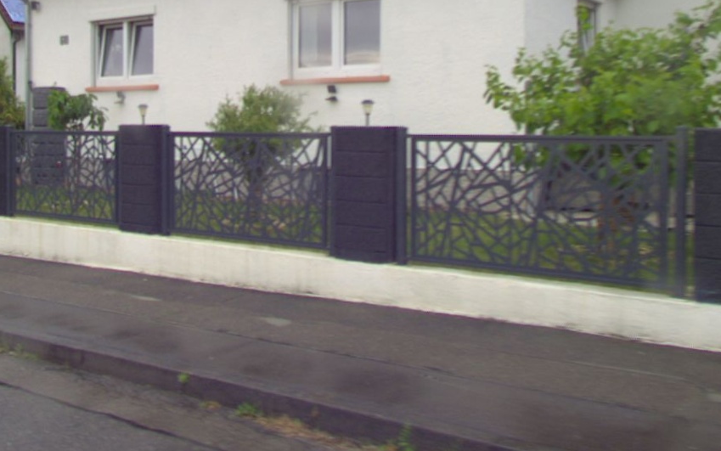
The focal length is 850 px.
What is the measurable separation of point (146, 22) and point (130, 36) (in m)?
3.68

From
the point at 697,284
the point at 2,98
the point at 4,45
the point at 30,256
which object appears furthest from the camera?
the point at 4,45

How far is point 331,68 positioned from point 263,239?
16.3 feet

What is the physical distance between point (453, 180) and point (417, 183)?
11.9 inches

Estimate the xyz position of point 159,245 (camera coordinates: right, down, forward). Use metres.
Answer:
(-2.03, 0.21, 8.40)

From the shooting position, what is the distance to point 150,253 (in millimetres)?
8468

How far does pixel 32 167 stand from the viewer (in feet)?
31.6

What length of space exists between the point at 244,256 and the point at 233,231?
1.58m

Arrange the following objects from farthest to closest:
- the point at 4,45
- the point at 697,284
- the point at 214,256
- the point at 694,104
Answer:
the point at 4,45
the point at 214,256
the point at 694,104
the point at 697,284

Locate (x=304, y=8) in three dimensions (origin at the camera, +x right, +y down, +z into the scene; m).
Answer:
(-0.85, -3.15, 12.49)

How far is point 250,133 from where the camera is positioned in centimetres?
942

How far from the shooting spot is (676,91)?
6580mm

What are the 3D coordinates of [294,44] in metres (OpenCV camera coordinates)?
(-1.00, -2.61, 12.42)

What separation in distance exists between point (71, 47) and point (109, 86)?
1.18m

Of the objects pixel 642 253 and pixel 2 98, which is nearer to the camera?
pixel 642 253

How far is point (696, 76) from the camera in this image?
7.00 metres

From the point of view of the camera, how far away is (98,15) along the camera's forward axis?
14405mm

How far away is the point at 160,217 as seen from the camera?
27.8 ft

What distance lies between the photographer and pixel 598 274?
22.5 feet

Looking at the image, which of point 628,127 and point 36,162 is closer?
point 628,127

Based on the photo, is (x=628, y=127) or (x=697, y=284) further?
(x=628, y=127)

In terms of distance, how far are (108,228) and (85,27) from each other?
6.84 meters

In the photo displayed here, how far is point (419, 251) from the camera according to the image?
7022 mm
